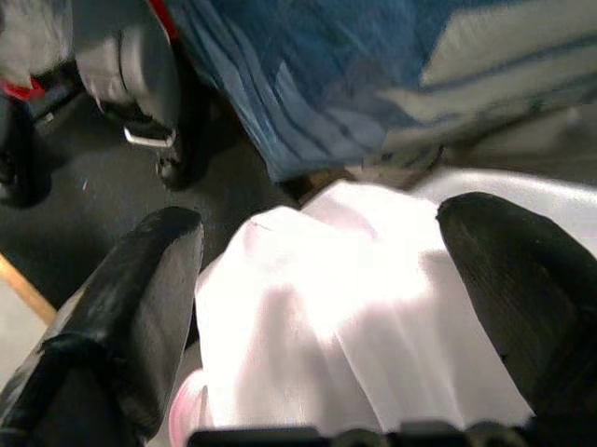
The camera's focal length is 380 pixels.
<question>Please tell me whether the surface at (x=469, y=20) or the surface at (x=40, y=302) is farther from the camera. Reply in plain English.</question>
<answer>Of the surface at (x=469, y=20) and the surface at (x=40, y=302), the camera is farther from the surface at (x=40, y=302).</answer>
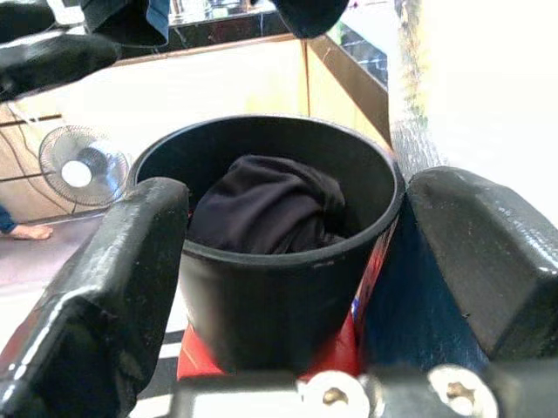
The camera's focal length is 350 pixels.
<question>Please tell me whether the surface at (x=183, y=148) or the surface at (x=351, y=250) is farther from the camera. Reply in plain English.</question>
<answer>Of the surface at (x=183, y=148) and the surface at (x=351, y=250), the camera is farther from the surface at (x=183, y=148).</answer>
